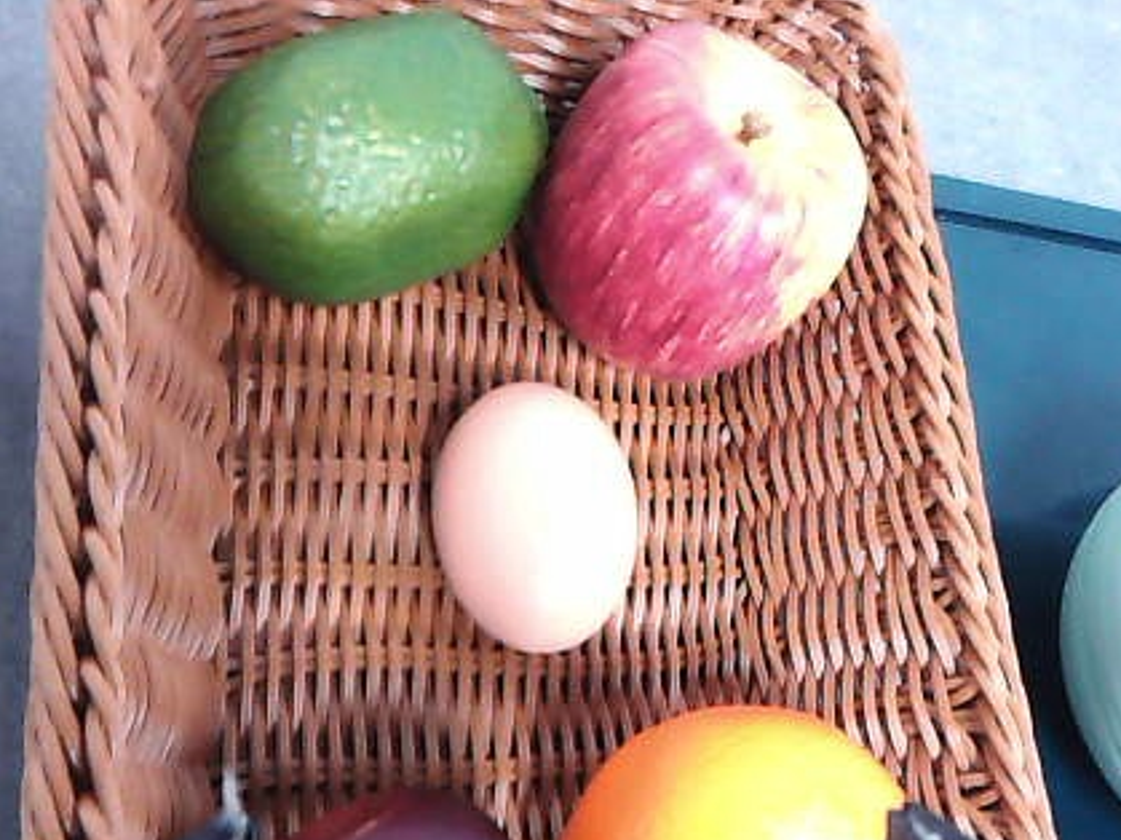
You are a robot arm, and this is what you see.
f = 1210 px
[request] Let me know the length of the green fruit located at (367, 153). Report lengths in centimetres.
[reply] around 7.9 cm
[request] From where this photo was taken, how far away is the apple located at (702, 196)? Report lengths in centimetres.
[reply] That's 25.3 cm.
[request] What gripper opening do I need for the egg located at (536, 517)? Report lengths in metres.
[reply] 0.044 m wide.
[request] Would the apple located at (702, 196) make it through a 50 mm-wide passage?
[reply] No.
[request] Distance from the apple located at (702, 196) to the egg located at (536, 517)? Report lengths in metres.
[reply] My estimate is 0.075 m.
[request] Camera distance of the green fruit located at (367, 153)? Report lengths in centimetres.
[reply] Maybe 24.0 cm.
